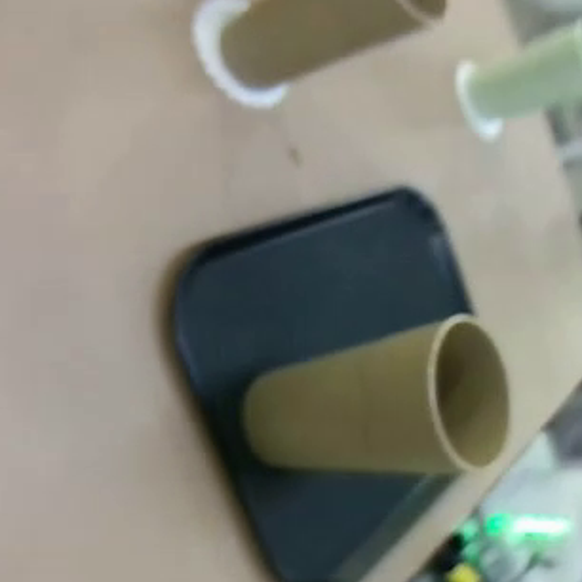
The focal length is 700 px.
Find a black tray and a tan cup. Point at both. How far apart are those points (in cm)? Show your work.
Black tray: at (314, 284), depth ≈ 52.1 cm
Tan cup: at (411, 400), depth ≈ 34.5 cm
Offset across the image ≈ 9.8 cm
Depth offset = 52.1 - 34.5 = 17.6 cm
Total distance = √(offset across the image² + depth offset²) = √(9.8² + 17.6²) = 20.1 cm
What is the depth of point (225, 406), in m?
0.441
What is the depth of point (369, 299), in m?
0.570
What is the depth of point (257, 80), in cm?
48.4
